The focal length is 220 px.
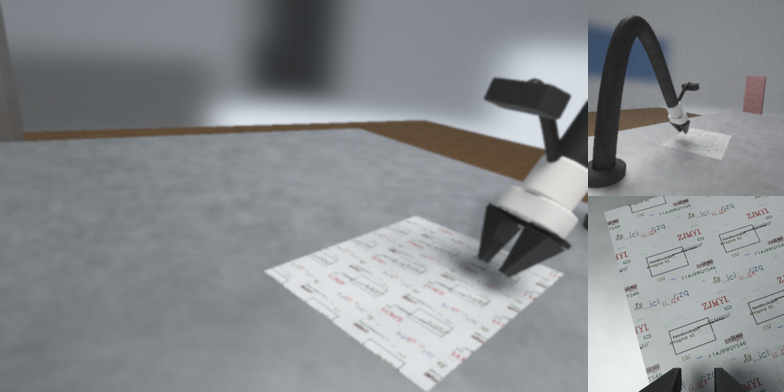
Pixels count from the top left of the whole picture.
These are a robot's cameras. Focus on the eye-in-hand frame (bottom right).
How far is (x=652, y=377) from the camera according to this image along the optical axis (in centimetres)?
18.4

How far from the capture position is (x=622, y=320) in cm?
20.1

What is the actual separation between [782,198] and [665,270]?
0.481 feet

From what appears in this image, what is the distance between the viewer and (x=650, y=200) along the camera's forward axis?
0.777 ft

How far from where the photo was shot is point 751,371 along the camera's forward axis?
0.579 feet

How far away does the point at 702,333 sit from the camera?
19.0 cm

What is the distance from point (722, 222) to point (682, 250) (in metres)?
0.051

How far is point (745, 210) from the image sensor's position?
0.223 meters

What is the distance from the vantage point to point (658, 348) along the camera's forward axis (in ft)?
0.624

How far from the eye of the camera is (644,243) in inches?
8.74

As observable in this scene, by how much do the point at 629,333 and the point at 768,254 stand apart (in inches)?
5.88

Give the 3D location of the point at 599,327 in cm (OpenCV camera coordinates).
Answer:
(-7.6, 3.0, 20.1)

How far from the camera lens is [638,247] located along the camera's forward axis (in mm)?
221

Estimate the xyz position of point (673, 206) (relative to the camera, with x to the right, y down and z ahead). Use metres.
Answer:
(-0.013, -0.093, 0.232)

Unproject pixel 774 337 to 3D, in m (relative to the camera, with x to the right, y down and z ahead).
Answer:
(0.078, 0.038, 0.182)
